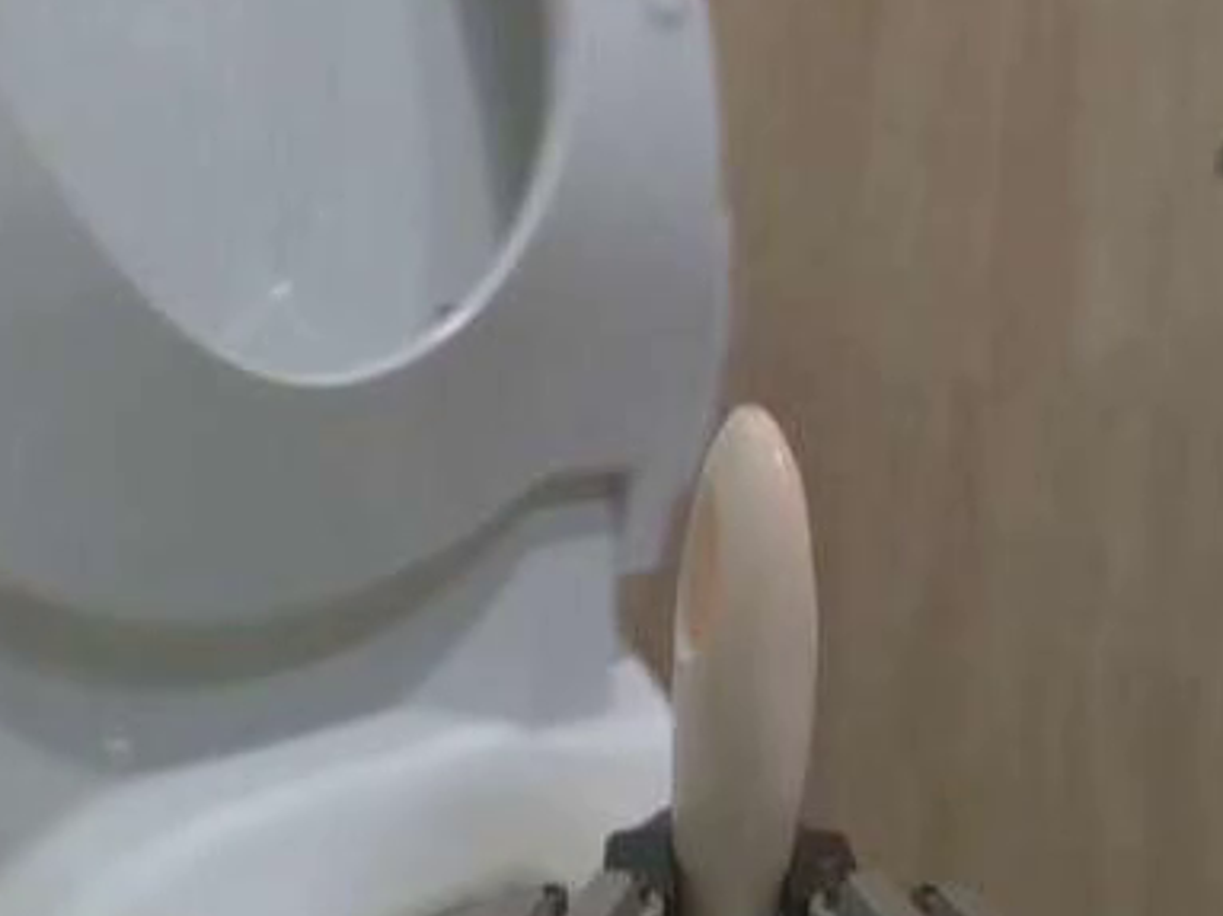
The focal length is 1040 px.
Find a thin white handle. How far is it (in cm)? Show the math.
Pixel: (736, 687)
Endpoints: (672, 692), (815, 692)
Apparent span = 815 - 672 = 143 px
True span ~ 2.4 cm
Depth = focal length * true span / apparent span = 1040 * 2.4 / 143 = 17.5 cm
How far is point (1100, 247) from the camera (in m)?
0.663
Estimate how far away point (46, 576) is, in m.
0.300
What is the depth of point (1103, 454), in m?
0.671
